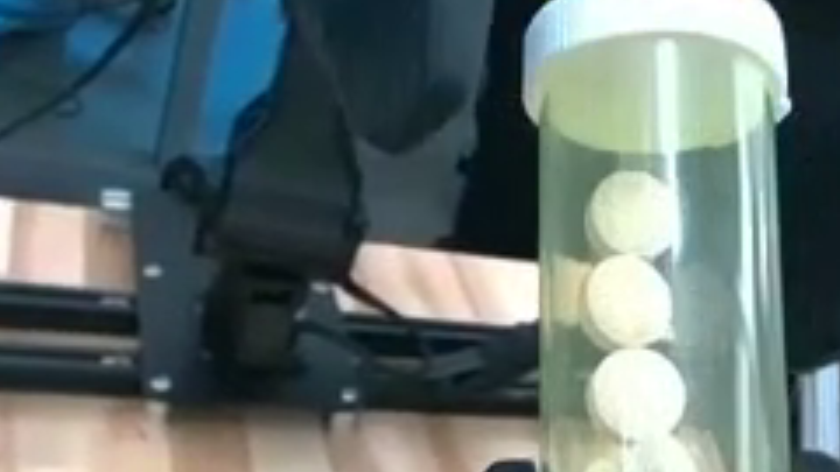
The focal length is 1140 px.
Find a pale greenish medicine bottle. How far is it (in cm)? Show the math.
Pixel: (656, 43)
Edges: (544, 321), (779, 316)
Size in the image = √((779 - 544)² + (321 - 316)²) = 235 px
Actual size ≈ 2.2 cm
Depth = focal length · actual size / size in the image = 1140 · 2.2 / 235 = 10.7 cm
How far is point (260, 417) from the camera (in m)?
0.66
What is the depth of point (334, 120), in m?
0.58
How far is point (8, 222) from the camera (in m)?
0.73
